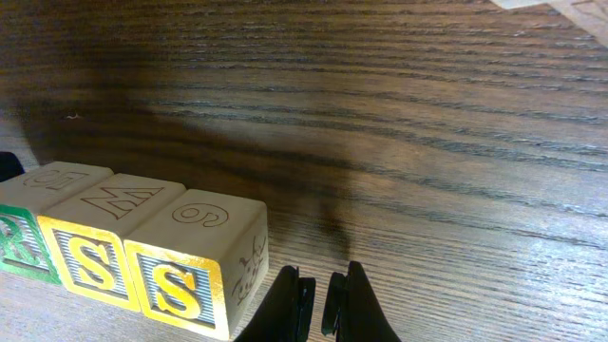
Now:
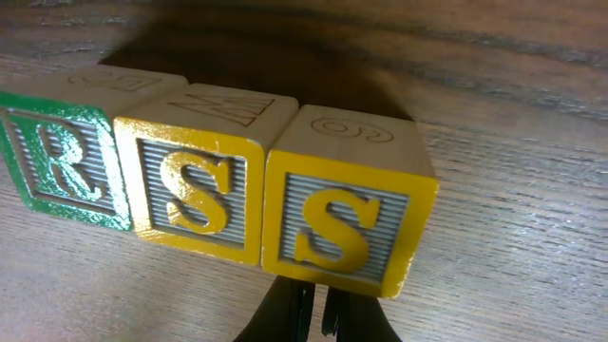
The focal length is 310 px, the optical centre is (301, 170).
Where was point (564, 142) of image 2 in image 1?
[375, 224]
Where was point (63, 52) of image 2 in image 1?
[42, 162]
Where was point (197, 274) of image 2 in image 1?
hidden
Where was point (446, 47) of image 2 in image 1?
[272, 160]
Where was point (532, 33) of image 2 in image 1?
[324, 151]
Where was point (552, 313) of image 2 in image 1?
out of view
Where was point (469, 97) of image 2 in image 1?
[298, 192]
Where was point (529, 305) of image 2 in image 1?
out of view
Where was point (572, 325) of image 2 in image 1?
out of view
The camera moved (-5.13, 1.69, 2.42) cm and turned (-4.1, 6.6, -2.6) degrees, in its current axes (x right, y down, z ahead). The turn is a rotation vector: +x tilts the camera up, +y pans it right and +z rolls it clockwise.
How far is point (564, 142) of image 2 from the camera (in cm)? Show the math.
Same point in image 1: (375, 224)
Lens distortion: small
With the camera's turn undone = (375, 224) rotated by (4.1, -6.6, 2.6) degrees = (336, 203)
Shift in x = 336 − 564 = -228 px
Pixels from centre = 336 − 301 = 35 px
Depth = (focal length × move right − pixels from centre × move ahead) ÷ shift = (310 × (-5.13) − 35 × 2.42) ÷ (-228) = (-1590.3 − 84.7) ÷ (-228) = -1675 ÷ (-228) = 7.3 cm
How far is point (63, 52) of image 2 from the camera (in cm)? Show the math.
Same point in image 1: (42, 162)
Lens distortion: small
With the camera's turn undone = (42, 162) rotated by (4.1, -6.6, 2.6) degrees = (-26, 123)
Shift in x = -26 − 63 = -89 px
Pixels from centre = -26 − 301 = -327 px
Depth = (focal length × move right − pixels from centre × move ahead) ÷ shift = (310 × (-5.13) − (-327) × 2.42) ÷ (-89) = (-1590.3 − (-791.34)) ÷ (-89) = -798.96 ÷ (-89) = 9.0 cm
